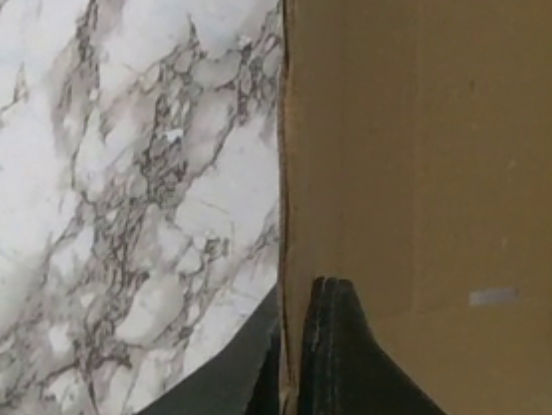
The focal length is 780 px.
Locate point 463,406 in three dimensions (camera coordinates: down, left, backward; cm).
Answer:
(7.1, -6.7, -27.6)

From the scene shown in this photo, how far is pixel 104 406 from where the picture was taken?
0.37 meters

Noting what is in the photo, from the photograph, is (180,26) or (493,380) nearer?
(493,380)

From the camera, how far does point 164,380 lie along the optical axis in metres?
0.37

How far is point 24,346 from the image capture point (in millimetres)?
388

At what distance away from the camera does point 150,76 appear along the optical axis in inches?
15.11

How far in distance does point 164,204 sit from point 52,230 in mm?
59

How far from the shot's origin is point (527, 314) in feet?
0.99

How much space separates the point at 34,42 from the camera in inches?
15.84

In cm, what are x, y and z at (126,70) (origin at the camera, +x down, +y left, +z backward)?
(-6.6, 7.2, -38.8)

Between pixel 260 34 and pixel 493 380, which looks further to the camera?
pixel 260 34

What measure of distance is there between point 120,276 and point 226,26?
129 mm

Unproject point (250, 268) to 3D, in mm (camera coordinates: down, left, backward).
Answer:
(28, 11, -362)

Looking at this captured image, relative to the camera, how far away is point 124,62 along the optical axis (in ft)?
1.27

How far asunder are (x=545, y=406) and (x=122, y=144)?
0.23m

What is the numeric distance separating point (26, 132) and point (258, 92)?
12.0cm

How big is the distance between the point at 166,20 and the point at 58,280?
135 millimetres

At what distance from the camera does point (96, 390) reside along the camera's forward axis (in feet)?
1.23

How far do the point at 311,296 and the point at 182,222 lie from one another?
245 millimetres

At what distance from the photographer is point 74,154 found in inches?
15.37
